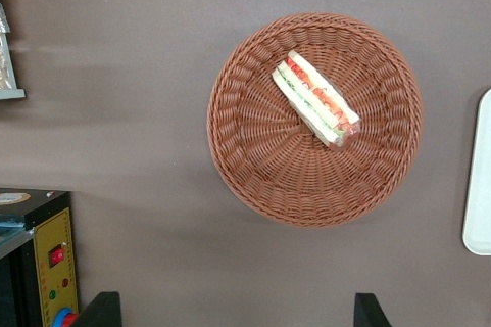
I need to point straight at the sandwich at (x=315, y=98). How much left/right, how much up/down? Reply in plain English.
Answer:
Shift 7.1 cm right and 8.7 cm up.
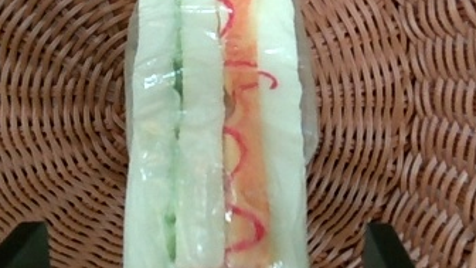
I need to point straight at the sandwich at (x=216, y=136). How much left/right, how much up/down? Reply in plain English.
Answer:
Shift 0.2 cm right and 3.3 cm up.
